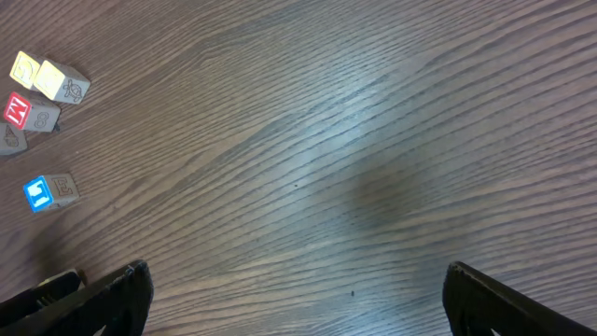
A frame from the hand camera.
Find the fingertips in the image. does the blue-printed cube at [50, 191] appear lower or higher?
higher
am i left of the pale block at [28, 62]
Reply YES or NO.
NO
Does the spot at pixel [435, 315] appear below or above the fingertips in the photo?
below
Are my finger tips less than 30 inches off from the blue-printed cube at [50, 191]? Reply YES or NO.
YES
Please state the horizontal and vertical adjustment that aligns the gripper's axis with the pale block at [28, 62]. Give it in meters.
0.272 meters left, 0.042 meters up
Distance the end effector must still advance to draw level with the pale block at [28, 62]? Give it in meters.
0.246 meters
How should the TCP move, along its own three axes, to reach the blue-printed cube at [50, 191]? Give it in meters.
0.252 meters left, 0.079 meters down, 0.195 meters forward
